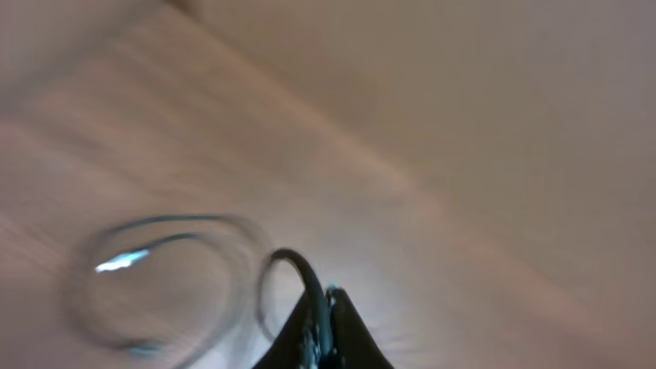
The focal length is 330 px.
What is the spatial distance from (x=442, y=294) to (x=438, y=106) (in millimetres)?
315

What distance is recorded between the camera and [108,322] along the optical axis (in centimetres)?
35.0

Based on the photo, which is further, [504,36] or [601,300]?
[601,300]

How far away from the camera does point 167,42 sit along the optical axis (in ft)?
1.661

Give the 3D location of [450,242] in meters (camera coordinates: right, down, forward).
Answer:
(0.223, 0.104, 0.611)

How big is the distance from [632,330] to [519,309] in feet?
0.710

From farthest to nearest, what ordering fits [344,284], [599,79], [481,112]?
1. [344,284]
2. [481,112]
3. [599,79]

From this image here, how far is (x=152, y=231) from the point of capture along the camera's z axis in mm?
401

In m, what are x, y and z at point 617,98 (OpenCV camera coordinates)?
(0.305, -0.092, 0.348)

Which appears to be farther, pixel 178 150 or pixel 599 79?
pixel 178 150

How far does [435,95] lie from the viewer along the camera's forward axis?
17.01 inches

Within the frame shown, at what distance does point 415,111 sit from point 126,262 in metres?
0.410

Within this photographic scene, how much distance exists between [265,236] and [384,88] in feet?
0.856

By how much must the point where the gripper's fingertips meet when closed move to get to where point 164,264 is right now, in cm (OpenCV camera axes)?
(-19.5, 6.0, 29.8)

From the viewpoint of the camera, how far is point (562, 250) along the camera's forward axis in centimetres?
54.5

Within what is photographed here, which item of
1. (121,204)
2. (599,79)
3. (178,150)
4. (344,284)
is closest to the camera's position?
(599,79)

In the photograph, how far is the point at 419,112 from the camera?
46.0cm

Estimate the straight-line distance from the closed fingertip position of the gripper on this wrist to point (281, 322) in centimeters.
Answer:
36.7

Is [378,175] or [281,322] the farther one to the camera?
[378,175]

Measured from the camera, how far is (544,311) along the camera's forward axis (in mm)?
651

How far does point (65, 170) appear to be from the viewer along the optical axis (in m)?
0.384

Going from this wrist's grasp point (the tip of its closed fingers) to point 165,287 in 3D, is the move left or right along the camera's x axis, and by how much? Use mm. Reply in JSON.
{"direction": "left", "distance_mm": 190}

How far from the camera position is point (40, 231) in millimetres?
353

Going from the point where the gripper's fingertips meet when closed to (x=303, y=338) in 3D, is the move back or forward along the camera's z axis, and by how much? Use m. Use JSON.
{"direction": "back", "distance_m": 0.032}

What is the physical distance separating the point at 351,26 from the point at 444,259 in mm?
414

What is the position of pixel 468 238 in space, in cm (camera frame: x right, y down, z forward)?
(25.8, 9.7, 61.4)

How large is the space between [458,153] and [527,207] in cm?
14.4
